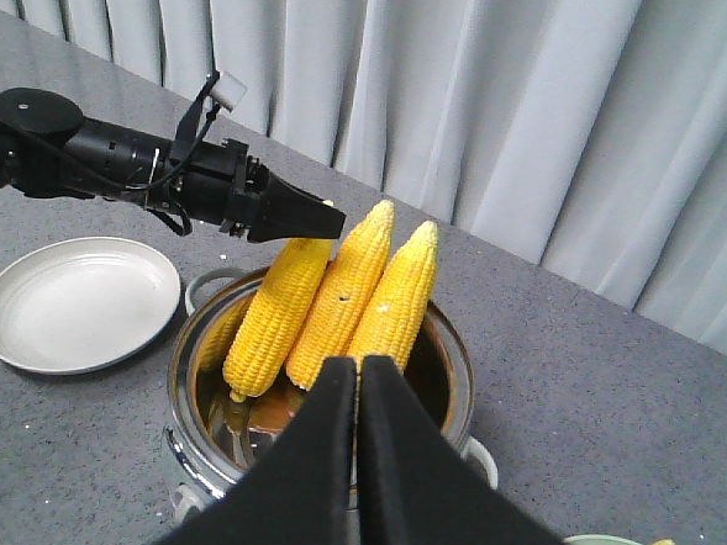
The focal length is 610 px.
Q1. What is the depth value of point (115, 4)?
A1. Around 1.005 m.

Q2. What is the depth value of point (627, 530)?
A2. Around 0.544 m.

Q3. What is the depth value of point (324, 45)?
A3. Around 0.805 m.

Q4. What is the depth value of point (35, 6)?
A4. Around 1.167 m.

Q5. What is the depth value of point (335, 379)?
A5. Around 0.103 m.

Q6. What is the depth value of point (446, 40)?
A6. Around 0.725 m.

